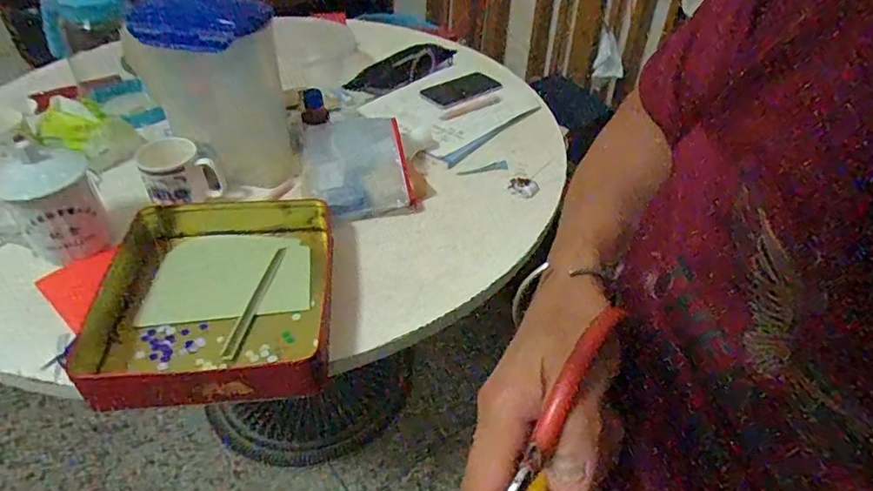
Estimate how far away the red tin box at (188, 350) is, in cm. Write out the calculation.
Edges: (66, 355), (327, 353)
Physical size parallel to the image plane: about 30.9 cm
Apparent size = sqrt((327 - 66)^2 + (355 - 353)^2) = 261 px
Focal length: about 540 px
Depth = focal length * physical size / apparent size = 540 * 30.9 / 261 = 63.9 cm
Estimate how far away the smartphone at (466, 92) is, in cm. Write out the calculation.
Edges: (420, 93), (502, 85)
Physical size parallel to the image plane: about 16.8 cm
Apparent size = sqrt((502 - 420)^2 + (93 - 85)^2) = 82 px
Depth = focal length * physical size / apparent size = 540 * 16.8 / 82 = 110.6 cm
